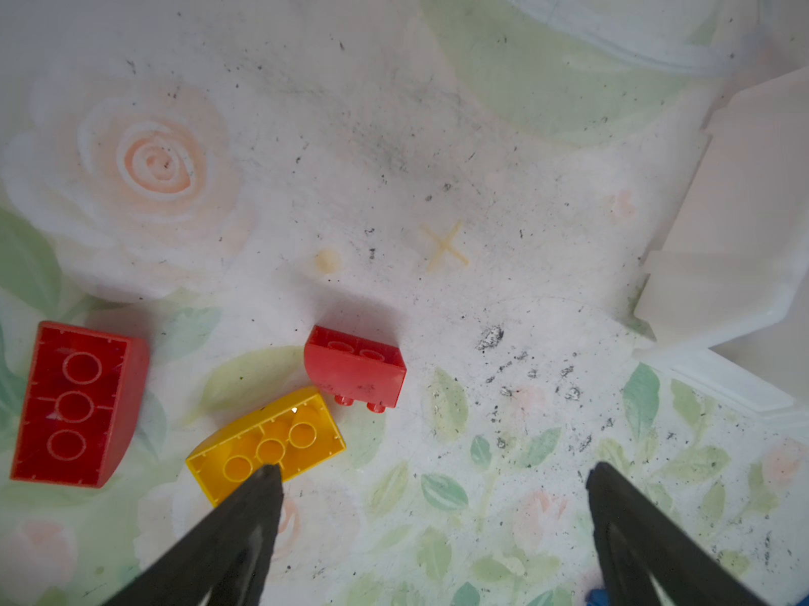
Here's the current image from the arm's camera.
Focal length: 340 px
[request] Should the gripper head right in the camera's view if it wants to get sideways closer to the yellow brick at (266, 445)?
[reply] no
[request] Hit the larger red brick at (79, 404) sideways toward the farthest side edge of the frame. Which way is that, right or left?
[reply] right
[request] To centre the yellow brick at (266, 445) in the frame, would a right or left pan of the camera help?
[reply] left
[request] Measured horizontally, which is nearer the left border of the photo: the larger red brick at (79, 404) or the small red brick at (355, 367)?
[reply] the larger red brick
